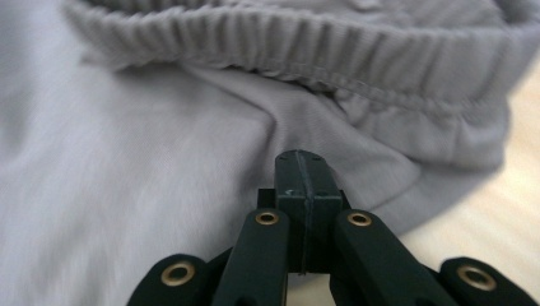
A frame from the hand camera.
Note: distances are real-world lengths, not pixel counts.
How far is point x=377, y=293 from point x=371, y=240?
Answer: 1.5 centimeters.
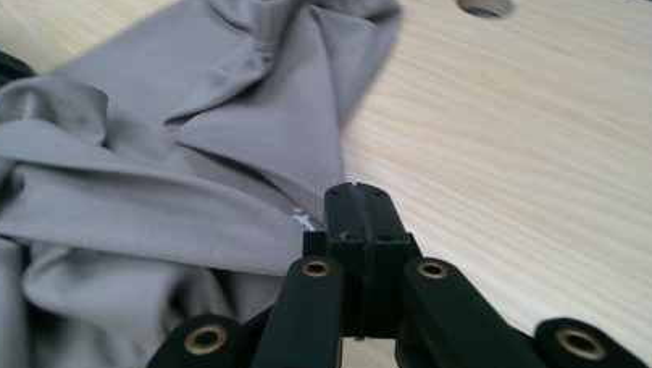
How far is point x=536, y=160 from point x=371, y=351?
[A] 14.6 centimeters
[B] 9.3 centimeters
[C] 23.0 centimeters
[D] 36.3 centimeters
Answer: A
